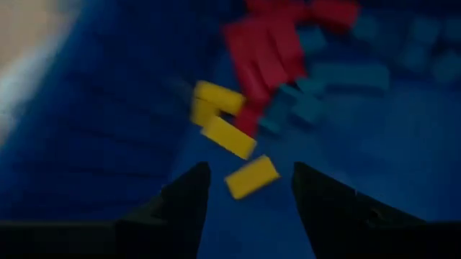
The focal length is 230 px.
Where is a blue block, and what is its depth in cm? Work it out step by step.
Pixel: (426, 26)
Opposite edges: (420, 41), (428, 18)
Span in the image = sqrt((428 - 420)^2 + (41 - 18)^2) = 24 px
Physical span ≈ 3.0 cm
Depth = focal length * physical span / span in the image = 230 * 3.0 / 24 = 28.8 cm
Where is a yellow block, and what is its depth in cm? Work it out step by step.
Pixel: (256, 175)
Opposite edges: (229, 190), (272, 165)
Span in the image = sqrt((272 - 229)^2 + (190 - 165)^2) = 50 px
Physical span ≈ 6.3 cm
Depth = focal length * physical span / span in the image = 230 * 6.3 / 50 = 29.0 cm
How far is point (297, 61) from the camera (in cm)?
30.6
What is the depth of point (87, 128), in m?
0.183
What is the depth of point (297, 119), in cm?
29.5
